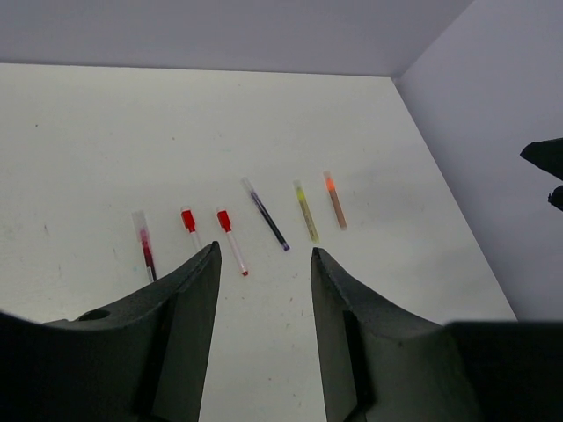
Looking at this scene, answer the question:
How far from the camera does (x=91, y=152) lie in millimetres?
496

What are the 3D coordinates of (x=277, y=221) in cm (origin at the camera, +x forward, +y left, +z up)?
(58.1, 0.5, -1.3)

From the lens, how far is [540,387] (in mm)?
31

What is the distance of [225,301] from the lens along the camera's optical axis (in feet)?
1.614

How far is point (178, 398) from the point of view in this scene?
0.088 m

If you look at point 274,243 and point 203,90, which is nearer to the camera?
point 274,243

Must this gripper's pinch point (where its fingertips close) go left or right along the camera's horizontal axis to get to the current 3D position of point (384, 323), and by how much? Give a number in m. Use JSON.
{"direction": "right", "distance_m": 0.028}

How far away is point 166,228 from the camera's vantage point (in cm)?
49.9

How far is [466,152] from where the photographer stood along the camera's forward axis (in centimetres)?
80.7

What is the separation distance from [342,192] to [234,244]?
252 mm

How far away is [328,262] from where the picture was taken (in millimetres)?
122

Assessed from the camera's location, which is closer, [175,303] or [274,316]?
[175,303]

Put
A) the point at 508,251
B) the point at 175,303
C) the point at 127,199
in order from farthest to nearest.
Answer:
the point at 508,251 > the point at 127,199 > the point at 175,303

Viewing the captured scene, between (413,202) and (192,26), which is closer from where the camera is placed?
(192,26)

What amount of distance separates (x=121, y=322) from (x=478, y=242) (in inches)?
35.76

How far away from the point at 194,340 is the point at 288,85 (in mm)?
695

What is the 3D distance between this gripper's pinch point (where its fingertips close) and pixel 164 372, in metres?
0.078

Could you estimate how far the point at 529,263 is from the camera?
0.736 m

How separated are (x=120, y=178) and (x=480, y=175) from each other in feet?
2.477

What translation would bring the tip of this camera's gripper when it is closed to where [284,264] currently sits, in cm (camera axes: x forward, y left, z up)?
(40.6, -1.3, -6.4)

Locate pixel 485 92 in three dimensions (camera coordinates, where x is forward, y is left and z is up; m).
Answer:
(0.751, -0.451, 0.266)

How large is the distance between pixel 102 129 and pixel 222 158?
186 mm

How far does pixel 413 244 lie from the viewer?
693 mm

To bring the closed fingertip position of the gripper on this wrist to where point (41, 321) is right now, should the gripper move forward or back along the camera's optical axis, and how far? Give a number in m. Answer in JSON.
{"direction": "forward", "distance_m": 0.245}

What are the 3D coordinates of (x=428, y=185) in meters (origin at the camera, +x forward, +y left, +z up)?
(0.790, -0.342, 0.065)

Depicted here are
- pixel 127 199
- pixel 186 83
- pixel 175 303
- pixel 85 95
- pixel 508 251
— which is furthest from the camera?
pixel 508 251

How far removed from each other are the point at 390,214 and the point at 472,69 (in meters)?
0.392
